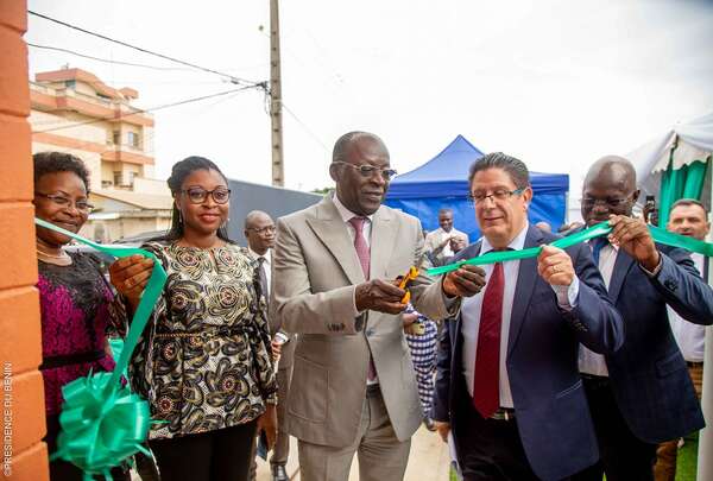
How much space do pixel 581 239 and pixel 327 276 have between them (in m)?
1.19

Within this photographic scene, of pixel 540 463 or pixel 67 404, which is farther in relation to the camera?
pixel 540 463

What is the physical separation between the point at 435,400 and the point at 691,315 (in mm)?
1319

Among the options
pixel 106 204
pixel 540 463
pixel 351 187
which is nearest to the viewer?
pixel 540 463

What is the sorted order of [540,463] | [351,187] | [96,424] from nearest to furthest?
[96,424], [540,463], [351,187]

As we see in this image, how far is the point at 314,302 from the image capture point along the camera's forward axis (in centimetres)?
207

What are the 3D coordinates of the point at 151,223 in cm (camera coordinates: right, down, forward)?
(-1221, -99, 2719)

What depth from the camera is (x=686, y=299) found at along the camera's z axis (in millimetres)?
2104

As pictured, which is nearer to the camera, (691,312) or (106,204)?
(691,312)

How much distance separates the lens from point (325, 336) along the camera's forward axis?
229 cm

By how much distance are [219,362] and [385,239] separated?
1.05 meters

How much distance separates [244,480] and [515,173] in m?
2.07

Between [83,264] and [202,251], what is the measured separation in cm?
56

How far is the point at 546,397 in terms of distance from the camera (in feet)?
6.77

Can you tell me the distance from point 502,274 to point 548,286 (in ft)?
0.71

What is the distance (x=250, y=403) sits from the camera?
2.32 metres

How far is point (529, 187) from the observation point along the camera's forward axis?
2289mm

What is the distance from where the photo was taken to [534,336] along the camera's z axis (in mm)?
2090

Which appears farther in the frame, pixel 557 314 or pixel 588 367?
pixel 588 367

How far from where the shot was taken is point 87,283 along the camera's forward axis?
2.15 meters

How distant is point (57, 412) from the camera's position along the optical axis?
191 centimetres

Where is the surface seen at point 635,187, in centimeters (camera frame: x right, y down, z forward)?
(160, -31, 263)

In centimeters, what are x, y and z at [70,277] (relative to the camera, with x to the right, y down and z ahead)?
(-132, 17, 210)
